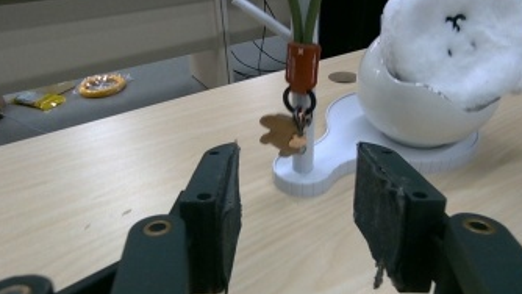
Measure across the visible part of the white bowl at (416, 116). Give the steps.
Real size ≈ 11.7 cm
Edge pixels: (359, 74), (471, 133)
Apparent size = √((471 - 359)² + (133 - 74)²) = 127 px
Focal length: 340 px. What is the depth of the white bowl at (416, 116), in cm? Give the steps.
Distance = focal length · real size / apparent size = 340 · 11.7 / 127 = 31.3 cm
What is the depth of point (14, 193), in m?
0.319
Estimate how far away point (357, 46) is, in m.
1.429
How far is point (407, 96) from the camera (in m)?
0.294
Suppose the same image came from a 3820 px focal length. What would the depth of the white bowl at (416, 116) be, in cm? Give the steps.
Distance = focal length · real size / apparent size = 3820 · 11.7 / 127 = 351.9 cm
